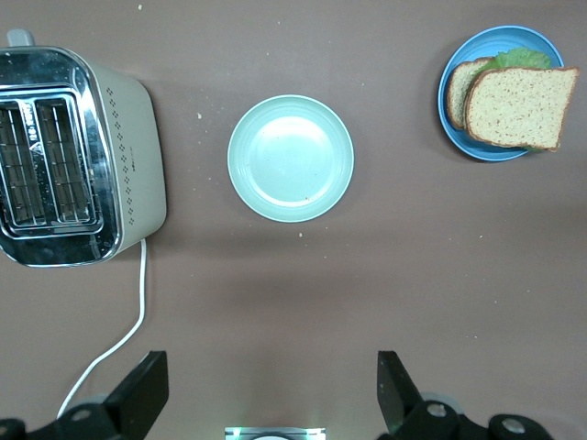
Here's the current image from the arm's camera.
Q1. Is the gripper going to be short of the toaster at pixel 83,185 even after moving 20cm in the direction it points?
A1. yes

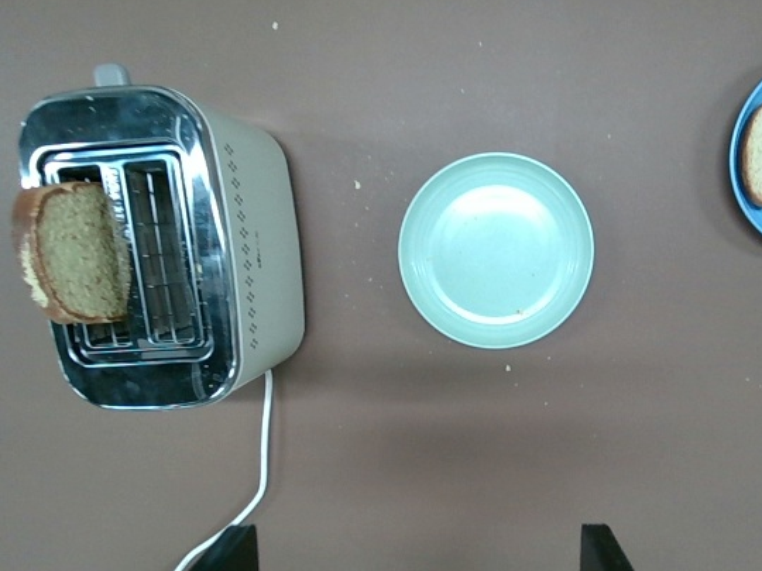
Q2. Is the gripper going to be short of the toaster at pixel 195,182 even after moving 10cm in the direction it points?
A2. yes

